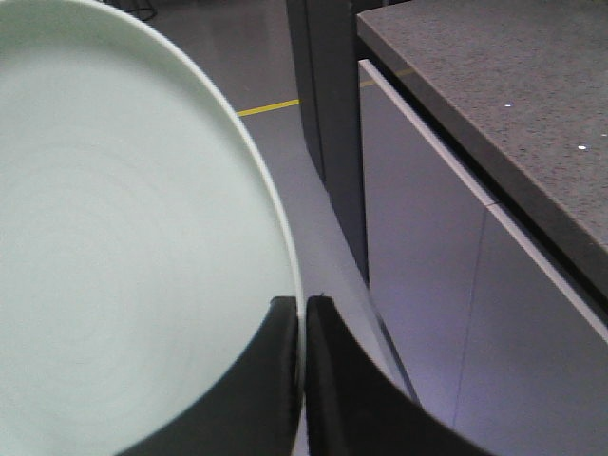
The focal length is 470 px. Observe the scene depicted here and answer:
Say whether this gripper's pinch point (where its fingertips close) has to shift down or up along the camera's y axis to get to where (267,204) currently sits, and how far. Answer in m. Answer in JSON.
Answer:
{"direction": "up", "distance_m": 0.032}

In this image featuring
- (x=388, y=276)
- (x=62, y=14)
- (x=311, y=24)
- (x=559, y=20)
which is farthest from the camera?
(x=311, y=24)

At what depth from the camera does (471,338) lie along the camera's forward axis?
65.3 cm

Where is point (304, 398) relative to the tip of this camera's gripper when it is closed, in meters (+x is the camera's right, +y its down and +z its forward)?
(0.001, 0.015, -0.006)

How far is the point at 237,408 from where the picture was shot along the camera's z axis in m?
0.070

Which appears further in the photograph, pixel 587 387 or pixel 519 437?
pixel 519 437

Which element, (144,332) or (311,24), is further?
(311,24)

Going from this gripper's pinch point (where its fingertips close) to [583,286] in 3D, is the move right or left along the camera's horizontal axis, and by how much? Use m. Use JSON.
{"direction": "right", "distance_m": 0.245}

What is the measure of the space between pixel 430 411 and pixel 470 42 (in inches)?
27.65

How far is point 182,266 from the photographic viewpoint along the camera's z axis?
0.147 meters

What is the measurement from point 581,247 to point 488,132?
16.9 centimetres

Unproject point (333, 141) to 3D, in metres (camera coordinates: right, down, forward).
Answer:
(0.095, -0.209, 1.392)

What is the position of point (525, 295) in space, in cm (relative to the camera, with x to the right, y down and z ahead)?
(22.7, 8.6, 48.0)

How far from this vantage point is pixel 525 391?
0.536 metres

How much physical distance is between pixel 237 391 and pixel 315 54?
4.503ft

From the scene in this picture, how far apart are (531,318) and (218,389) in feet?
1.580

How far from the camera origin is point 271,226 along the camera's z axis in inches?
5.54

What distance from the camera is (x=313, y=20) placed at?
4.265ft

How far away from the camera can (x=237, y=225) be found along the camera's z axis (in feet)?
0.470

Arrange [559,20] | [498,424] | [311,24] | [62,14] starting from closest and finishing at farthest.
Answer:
1. [62,14]
2. [498,424]
3. [559,20]
4. [311,24]

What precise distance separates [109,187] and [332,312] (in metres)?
0.086

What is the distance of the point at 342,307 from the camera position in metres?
1.395

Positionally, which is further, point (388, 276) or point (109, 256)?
point (388, 276)

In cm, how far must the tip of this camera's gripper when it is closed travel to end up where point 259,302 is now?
2.4

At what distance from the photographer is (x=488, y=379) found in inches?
24.82

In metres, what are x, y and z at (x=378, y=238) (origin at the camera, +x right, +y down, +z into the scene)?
(0.171, 0.061, 1.043)

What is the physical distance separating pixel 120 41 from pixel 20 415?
12.2 centimetres
